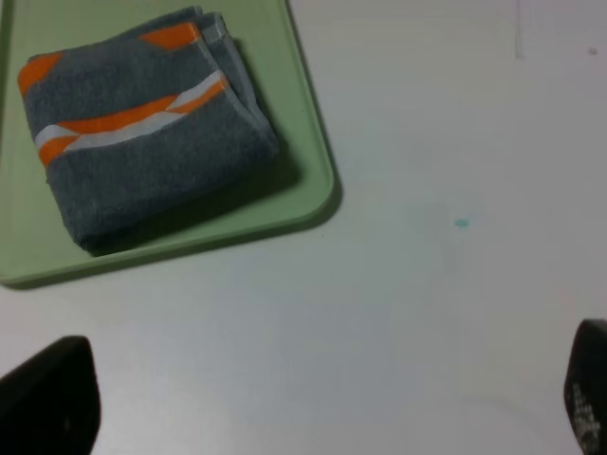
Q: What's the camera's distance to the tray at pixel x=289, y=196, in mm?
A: 430 mm
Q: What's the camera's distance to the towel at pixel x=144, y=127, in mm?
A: 433 mm
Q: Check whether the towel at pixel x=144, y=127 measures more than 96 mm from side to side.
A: yep
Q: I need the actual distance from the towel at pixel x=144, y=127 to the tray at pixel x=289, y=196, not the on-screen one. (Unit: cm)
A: 12.0 cm
